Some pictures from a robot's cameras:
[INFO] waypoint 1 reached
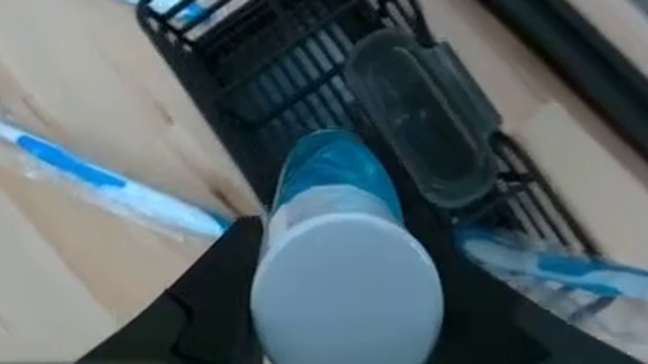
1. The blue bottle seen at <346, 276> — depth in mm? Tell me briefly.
73 mm, roughly.
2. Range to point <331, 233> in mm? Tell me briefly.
It's about 74 mm away.
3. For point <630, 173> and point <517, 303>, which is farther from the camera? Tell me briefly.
My answer is point <630, 173>.
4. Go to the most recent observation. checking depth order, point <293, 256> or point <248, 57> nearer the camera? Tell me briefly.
Pretty sure it's point <293, 256>.
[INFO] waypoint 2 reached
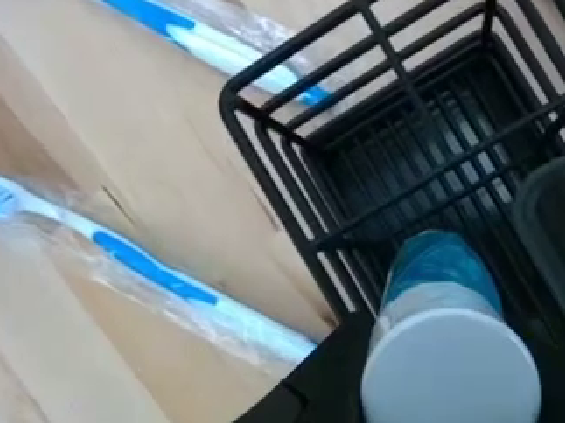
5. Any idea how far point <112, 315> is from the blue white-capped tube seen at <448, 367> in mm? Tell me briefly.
About 202 mm, straight-line.
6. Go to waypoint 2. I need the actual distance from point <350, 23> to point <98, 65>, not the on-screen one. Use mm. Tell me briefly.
Best guess: 106 mm.
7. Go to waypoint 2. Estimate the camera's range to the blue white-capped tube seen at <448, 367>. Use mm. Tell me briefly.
Depth: 67 mm.
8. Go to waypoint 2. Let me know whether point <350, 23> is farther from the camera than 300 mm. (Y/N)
N.
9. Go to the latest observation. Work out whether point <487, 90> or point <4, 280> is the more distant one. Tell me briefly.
Point <4, 280> is the more distant one.
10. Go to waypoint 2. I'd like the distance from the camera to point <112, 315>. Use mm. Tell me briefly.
It's about 247 mm away.
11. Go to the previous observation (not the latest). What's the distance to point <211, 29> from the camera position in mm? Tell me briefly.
Close to 255 mm.
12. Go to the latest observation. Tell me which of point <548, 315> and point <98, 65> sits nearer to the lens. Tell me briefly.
Closer: point <548, 315>
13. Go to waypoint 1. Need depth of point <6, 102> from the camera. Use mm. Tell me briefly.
Its depth is about 286 mm.
